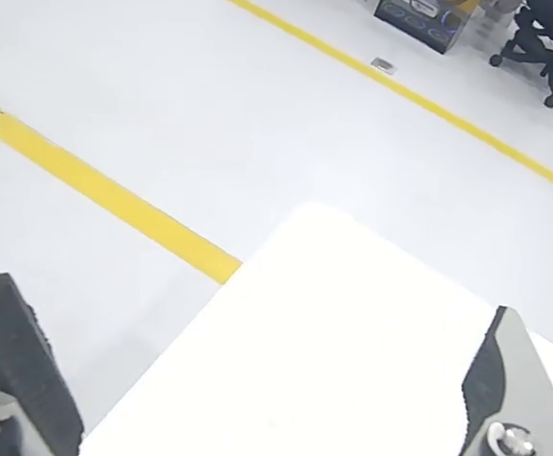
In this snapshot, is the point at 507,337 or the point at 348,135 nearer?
the point at 507,337

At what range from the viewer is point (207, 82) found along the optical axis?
178.6 centimetres

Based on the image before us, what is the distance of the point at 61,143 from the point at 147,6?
3.125ft

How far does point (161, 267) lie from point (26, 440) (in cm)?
113.7

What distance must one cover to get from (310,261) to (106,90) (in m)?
1.32

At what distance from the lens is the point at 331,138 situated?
1781 millimetres

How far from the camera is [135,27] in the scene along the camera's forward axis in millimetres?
1900

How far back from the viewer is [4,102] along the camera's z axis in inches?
55.60

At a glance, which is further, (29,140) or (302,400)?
(29,140)

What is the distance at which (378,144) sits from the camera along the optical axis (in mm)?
1850

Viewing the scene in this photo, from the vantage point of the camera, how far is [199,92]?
173.1 cm

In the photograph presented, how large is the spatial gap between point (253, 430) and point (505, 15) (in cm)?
357.3

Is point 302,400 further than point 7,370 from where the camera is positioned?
Yes

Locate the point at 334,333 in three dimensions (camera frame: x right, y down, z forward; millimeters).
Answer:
(60, 109, 468)

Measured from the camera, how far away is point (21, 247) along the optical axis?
1103 mm

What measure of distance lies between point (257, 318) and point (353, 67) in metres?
1.96

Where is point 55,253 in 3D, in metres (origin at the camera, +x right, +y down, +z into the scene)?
(-0.552, 0.062, 1.117)

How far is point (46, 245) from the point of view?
1127mm

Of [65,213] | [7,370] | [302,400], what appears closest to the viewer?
[7,370]

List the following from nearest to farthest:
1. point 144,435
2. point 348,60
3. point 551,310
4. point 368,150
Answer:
point 144,435 → point 551,310 → point 368,150 → point 348,60

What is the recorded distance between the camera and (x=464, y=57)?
2.66 m

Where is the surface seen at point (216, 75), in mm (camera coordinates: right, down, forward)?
(-232, -584, 1837)

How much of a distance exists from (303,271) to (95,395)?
25.75 inches
